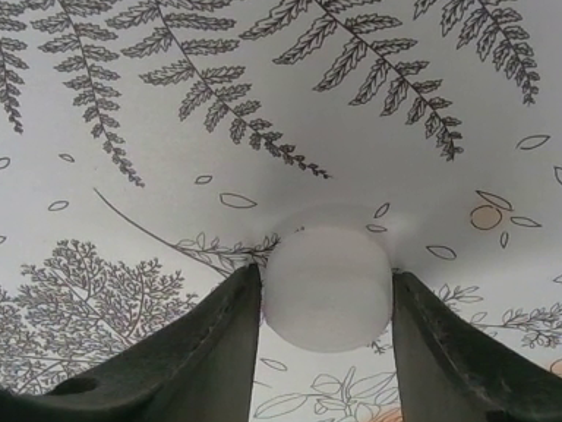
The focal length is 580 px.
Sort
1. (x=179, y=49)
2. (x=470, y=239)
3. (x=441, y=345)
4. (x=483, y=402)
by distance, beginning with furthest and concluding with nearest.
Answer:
(x=470, y=239) → (x=179, y=49) → (x=441, y=345) → (x=483, y=402)

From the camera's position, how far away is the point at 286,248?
5.54 inches

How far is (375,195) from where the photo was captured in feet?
0.43

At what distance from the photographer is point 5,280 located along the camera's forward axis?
16.1 centimetres

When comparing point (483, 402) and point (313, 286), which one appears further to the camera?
point (313, 286)

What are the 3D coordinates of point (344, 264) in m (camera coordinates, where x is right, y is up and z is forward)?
(0.015, -0.013, 0.136)

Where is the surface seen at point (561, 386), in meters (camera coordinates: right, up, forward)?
(0.037, -0.023, 0.073)

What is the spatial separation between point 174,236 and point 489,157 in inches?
3.06

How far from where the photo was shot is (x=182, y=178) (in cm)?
13.5

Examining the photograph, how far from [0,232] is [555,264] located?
0.458ft

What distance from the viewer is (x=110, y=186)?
0.14 m

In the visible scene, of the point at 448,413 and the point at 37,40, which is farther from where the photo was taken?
the point at 37,40

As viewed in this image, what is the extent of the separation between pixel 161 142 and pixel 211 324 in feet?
0.15

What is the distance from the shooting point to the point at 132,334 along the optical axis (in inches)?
6.69

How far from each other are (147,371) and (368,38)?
72 millimetres

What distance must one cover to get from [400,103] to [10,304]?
121mm

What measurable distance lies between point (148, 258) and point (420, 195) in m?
0.07

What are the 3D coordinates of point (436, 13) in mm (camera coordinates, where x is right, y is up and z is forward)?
(30, 37, 106)

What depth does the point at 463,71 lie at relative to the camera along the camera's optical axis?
112 mm

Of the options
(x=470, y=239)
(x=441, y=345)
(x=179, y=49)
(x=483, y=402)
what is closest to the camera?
(x=483, y=402)

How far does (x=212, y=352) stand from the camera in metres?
0.09

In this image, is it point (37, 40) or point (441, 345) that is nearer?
point (441, 345)

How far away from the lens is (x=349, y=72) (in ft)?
0.38
